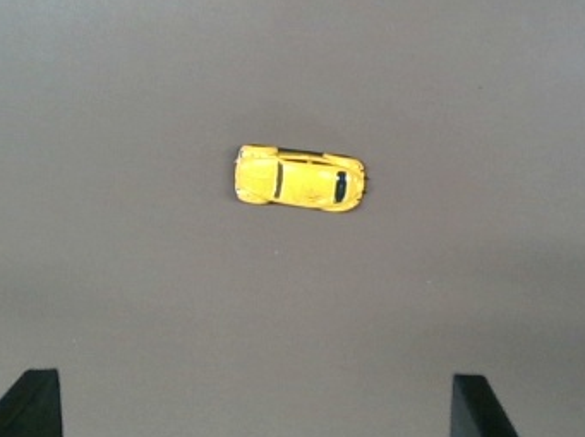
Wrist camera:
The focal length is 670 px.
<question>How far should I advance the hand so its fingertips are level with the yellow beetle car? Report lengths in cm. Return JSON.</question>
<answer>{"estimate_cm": 36.2}</answer>
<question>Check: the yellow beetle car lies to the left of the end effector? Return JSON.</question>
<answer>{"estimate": false}</answer>
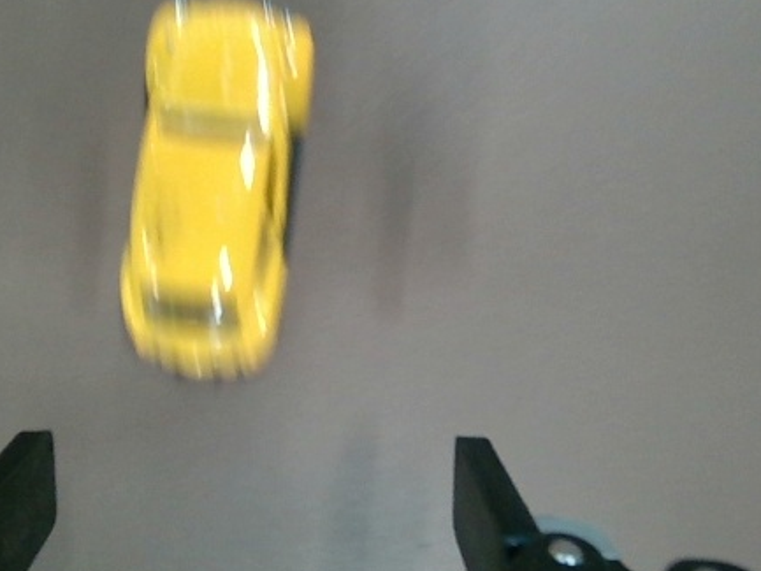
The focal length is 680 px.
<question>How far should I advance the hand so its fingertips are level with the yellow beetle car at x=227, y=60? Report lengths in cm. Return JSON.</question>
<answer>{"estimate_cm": 1.1}</answer>
